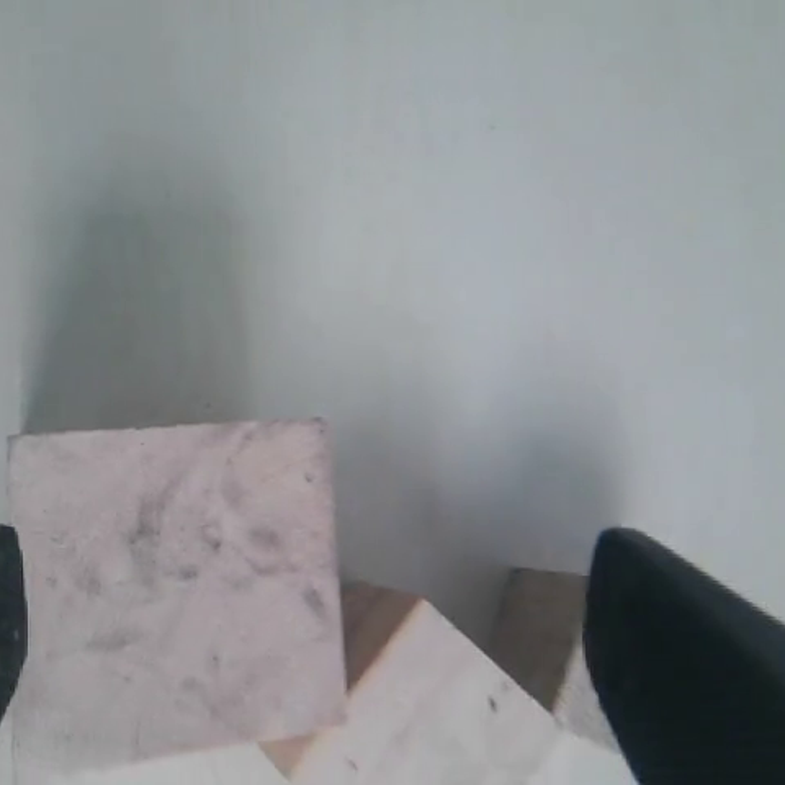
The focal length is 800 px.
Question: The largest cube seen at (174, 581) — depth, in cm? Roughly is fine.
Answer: 19

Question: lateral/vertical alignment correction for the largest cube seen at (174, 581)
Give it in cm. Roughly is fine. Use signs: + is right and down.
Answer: (-3, 4)

